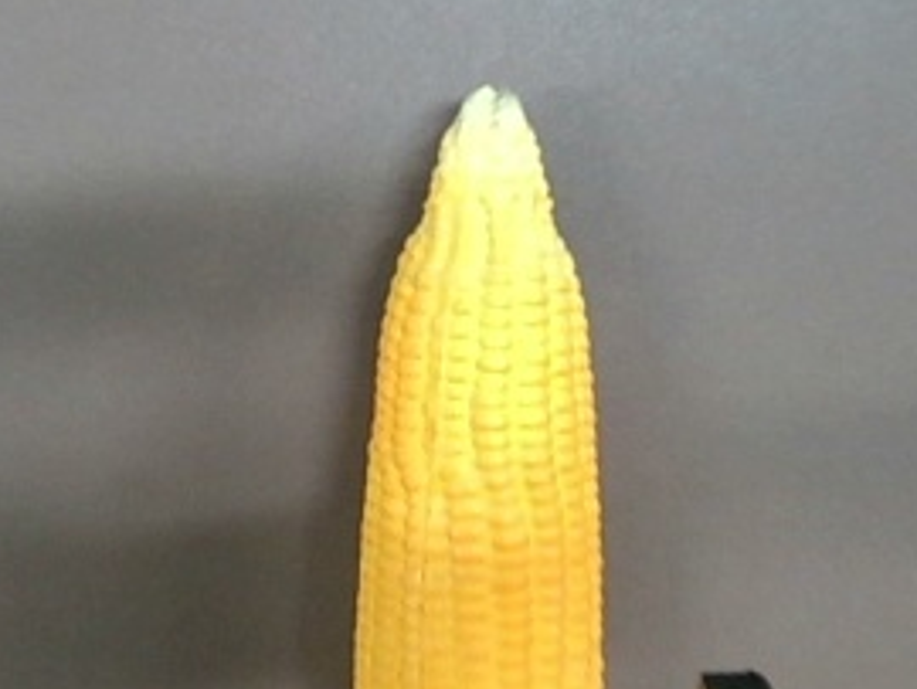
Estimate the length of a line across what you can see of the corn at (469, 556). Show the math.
Real span ≈ 4.4 cm
Edge pixels: (361, 553), (598, 560)
Apparent span = √((598 − 361)² + (560 − 553)²) = 237 px
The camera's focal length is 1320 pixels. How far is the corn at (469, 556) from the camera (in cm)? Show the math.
Depth = focal length × real span / apparent span = 1320 × 4.4 / 237 = 24.5 cm
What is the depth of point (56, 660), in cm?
28.4
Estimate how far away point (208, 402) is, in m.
0.279
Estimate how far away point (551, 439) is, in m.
0.235
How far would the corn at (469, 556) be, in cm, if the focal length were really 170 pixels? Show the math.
Depth = focal length × real span / apparent span = 170 × 4.4 / 237 = 3.2 cm
